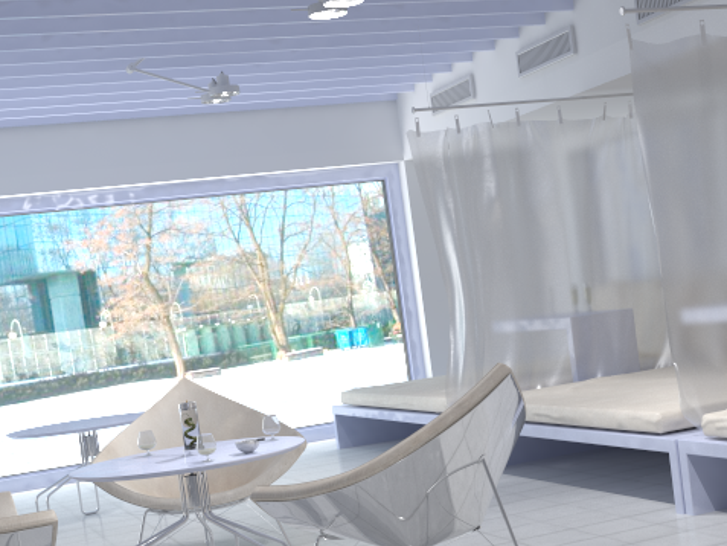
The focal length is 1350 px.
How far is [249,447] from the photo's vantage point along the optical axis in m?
4.56

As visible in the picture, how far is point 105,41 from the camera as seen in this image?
23.4 ft

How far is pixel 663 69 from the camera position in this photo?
5.26 m

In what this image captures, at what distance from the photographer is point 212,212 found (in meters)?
11.6

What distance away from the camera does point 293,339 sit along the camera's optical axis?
1178 centimetres

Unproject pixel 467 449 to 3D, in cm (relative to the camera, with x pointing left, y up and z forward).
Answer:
(-31, -53, 404)

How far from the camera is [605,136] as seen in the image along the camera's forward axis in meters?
7.71

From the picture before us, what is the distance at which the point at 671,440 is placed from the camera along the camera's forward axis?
5.22 metres

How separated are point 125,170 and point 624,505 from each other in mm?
5153

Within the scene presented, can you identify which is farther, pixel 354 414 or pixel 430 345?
pixel 430 345

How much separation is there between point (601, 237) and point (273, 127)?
317 centimetres

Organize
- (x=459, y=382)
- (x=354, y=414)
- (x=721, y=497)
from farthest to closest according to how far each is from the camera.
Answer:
(x=354, y=414) > (x=459, y=382) > (x=721, y=497)

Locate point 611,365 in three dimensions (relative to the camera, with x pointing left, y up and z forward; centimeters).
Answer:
(-142, -52, 762)

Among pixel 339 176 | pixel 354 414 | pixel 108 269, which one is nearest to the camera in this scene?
pixel 354 414

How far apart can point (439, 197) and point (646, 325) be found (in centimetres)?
146

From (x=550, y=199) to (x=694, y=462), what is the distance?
2.63m

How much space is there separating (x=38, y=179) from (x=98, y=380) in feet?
7.70

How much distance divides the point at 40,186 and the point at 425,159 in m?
3.27

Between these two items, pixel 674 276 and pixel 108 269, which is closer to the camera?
pixel 674 276

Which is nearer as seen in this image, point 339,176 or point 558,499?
point 558,499

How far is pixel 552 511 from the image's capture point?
567 cm

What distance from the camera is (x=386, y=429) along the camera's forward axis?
943 centimetres

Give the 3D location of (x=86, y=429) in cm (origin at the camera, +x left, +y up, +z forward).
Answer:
(141, -80, 697)
